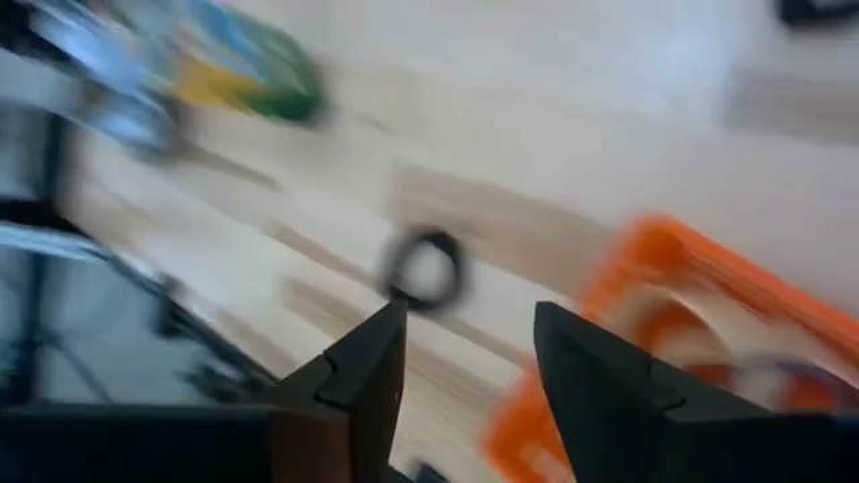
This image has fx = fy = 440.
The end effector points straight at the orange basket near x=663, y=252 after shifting 7 centimeters right and 0 centimeters up.
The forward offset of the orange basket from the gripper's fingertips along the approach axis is 4 centimeters.
